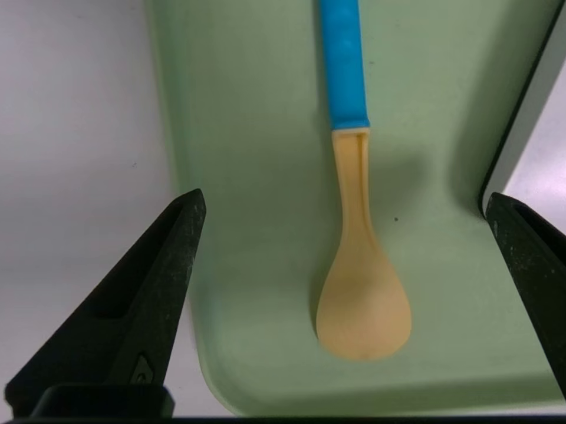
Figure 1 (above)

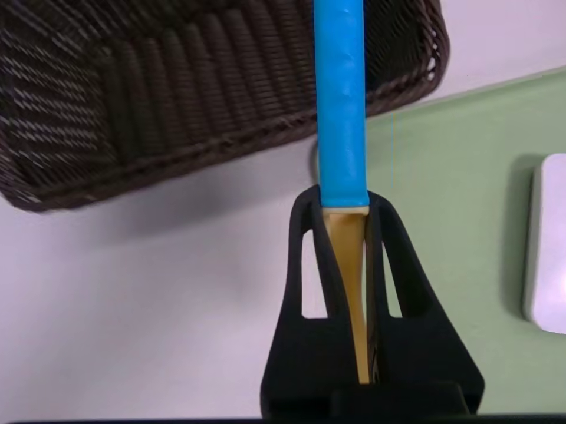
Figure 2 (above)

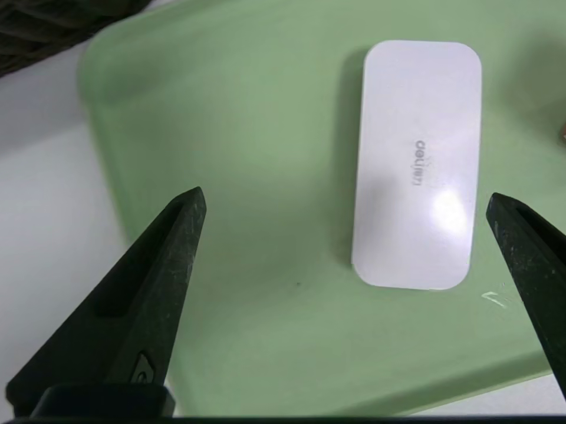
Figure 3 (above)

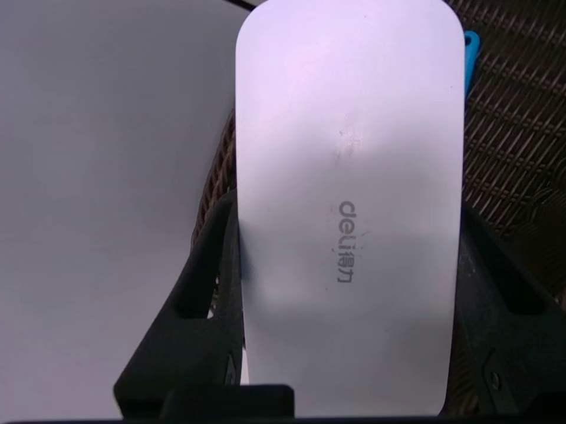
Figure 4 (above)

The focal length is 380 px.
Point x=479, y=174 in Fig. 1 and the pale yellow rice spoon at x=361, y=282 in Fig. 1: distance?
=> 6.8 cm
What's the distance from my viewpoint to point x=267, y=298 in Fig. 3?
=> 23.0 cm
